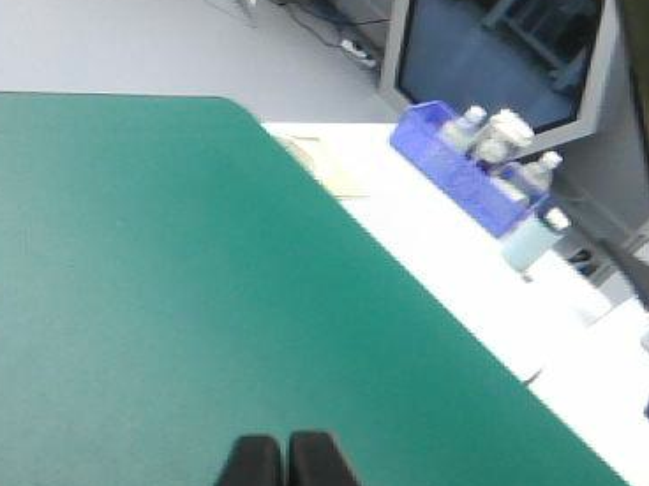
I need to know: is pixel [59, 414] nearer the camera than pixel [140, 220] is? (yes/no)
Yes
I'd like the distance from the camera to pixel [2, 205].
Approximately 52.6 centimetres
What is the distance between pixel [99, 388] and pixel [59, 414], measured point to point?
Approximately 3.5 centimetres
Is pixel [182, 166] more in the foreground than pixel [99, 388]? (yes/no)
No
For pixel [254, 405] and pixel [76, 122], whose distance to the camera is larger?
Pixel [76, 122]
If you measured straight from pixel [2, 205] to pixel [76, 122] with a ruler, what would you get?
Approximately 14.8 centimetres
